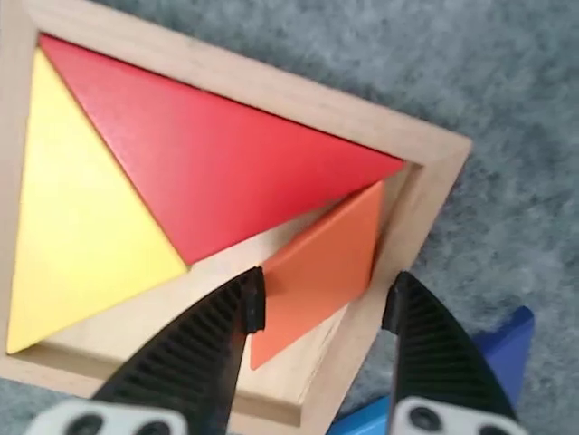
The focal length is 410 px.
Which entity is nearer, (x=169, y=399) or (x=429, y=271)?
(x=169, y=399)

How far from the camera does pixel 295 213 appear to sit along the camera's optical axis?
118 mm

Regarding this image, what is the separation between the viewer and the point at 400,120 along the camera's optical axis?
0.353 ft

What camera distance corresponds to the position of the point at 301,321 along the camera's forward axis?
0.131 meters

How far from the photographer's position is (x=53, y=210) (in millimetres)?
120

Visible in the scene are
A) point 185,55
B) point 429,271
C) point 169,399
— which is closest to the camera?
point 169,399

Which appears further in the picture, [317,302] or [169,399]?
[317,302]

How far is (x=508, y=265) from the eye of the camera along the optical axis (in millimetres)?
132

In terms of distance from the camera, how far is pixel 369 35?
109mm

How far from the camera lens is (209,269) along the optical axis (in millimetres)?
134

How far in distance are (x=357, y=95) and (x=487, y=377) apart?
76 millimetres

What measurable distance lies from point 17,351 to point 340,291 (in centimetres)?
11.2

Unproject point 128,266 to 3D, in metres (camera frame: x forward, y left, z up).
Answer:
(0.125, 0.047, -0.016)

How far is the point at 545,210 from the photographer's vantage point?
125 millimetres

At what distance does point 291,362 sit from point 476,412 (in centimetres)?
8.1

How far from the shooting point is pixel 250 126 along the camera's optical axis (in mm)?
109

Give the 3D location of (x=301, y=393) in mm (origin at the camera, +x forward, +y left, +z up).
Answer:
(151, -6, -66)

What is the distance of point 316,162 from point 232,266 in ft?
0.151

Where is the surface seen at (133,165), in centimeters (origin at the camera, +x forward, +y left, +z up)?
(11.4, 4.2, 1.3)

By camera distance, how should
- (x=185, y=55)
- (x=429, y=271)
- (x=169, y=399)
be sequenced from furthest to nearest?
(x=429, y=271) > (x=185, y=55) > (x=169, y=399)

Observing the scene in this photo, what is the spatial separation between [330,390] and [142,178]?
94mm
